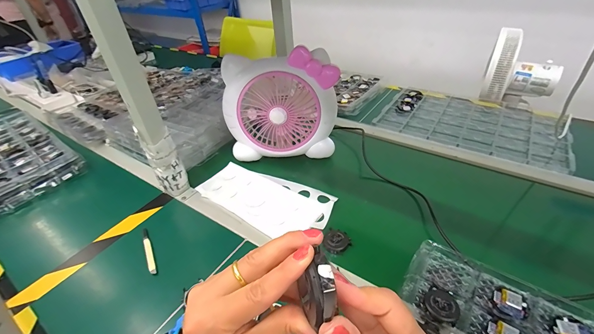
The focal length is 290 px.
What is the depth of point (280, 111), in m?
0.626
